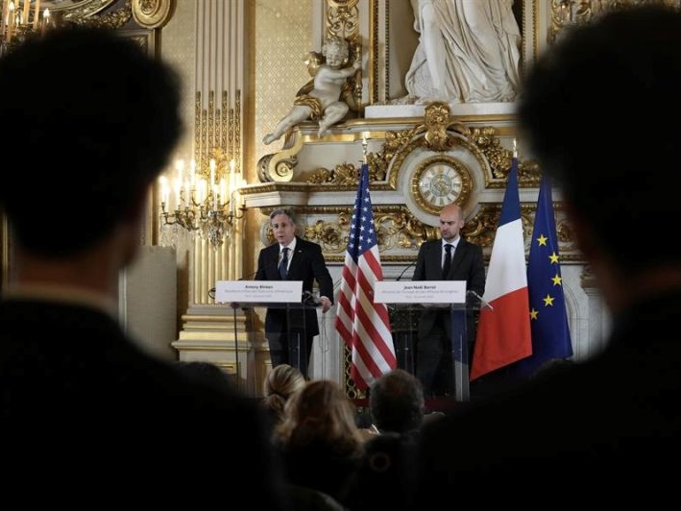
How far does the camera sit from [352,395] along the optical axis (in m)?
17.1

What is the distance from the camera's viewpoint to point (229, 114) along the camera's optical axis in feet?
57.4

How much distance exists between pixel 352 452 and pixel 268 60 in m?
12.6

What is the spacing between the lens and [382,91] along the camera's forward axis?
16.8m

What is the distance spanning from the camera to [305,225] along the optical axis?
16657mm

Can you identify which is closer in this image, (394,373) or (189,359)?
(394,373)

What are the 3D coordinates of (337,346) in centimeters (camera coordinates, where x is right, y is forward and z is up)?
(-2, 1660, -65)

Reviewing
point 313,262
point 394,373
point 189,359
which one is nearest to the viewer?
point 394,373

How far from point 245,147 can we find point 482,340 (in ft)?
12.1

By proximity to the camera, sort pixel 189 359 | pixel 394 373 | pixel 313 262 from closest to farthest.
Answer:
pixel 394 373, pixel 313 262, pixel 189 359

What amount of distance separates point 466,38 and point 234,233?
2.29 m

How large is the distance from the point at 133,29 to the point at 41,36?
1633 cm

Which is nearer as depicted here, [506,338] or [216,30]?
[506,338]

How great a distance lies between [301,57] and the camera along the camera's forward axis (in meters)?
17.7

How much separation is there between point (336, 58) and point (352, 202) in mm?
1048

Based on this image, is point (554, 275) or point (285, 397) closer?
point (285, 397)

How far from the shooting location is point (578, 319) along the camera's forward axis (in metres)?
16.0

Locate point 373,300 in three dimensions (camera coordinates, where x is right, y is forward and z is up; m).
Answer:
(0.20, 14.14, -0.27)

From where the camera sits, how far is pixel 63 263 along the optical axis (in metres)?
2.13

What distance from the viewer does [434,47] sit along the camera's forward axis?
647 inches

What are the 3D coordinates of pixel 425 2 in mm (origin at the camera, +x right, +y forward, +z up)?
(601, 16594, 1799)

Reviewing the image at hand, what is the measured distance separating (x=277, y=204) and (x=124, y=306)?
1.47 m

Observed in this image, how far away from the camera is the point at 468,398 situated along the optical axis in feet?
41.8
